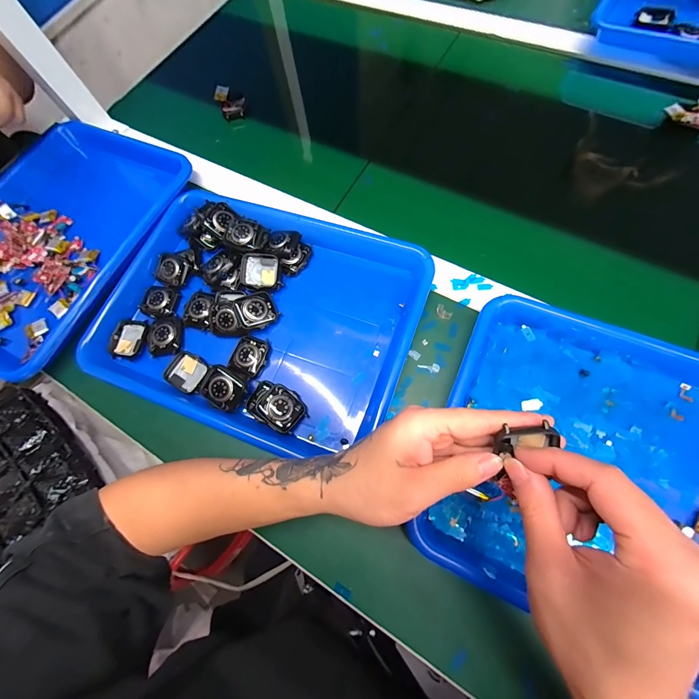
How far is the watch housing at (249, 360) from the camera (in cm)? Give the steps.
Edges: (263, 340), (244, 376)
Real size ≈ 4.4 cm
Size in pixels = sqrt((263 - 244)^2 + (376 - 340)^2) = 41 px
Focal length ≈ 320 px
Depth = focal length * real size / size in pixels = 320 * 4.4 / 41 = 34.3 cm
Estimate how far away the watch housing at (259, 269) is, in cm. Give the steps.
Edges: (240, 271), (278, 271)
Real size ≈ 4.4 cm
Size in pixels = 278 - 240 = 38 px
Depth = focal length * real size / size in pixels = 320 * 4.4 / 38 = 37.1 cm
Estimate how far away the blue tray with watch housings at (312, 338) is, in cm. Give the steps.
Edges: (124, 272), (401, 370)
Real size ≈ 31.4 cm
Size in pixels = sqrt((401 - 124)^2 + (370 - 272)^2) = 294 px
Depth = focal length * real size / size in pixels = 320 * 31.4 / 294 = 34.2 cm
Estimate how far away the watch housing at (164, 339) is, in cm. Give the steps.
Edges: (165, 316), (164, 355)
Real size ≈ 4.5 cm
Size in pixels = sqrt((165 - 164)^2 + (355 - 316)^2) = 39 px
Depth = focal length * real size / size in pixels = 320 * 4.5 / 39 = 36.9 cm
